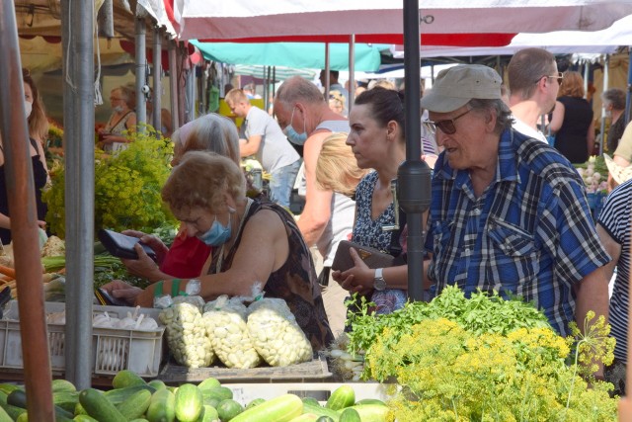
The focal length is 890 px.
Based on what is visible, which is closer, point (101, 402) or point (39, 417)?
point (39, 417)

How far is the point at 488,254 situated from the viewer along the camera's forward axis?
3.05 m

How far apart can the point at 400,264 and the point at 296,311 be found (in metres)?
0.49

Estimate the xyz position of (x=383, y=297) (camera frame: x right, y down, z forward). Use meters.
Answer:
(0.29, 0.38, 3.88)

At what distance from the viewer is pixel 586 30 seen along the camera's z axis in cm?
667

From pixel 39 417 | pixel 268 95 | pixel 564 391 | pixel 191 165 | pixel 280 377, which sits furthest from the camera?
pixel 268 95

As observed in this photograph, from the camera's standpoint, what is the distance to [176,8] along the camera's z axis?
5738 millimetres

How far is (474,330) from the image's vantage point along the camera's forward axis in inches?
97.3

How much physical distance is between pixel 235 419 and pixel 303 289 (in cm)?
138

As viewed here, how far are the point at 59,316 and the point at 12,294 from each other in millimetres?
991

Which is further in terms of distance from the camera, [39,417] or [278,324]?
[278,324]

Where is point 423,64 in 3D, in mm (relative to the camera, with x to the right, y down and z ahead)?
(2558, -3489, 21281)

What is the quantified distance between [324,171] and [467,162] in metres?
2.32

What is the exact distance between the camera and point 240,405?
2613mm

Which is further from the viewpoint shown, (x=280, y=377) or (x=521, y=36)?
(x=521, y=36)

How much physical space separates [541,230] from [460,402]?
108cm

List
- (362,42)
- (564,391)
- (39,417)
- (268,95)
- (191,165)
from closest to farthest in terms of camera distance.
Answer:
1. (39,417)
2. (564,391)
3. (191,165)
4. (362,42)
5. (268,95)

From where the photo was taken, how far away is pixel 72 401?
2482 millimetres

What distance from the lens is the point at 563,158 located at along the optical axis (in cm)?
300

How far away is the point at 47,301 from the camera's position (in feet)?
11.6

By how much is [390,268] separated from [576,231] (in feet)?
3.47

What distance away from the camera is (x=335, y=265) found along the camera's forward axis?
13.0ft

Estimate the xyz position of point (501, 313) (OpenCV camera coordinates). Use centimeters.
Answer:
(52, 29, 249)
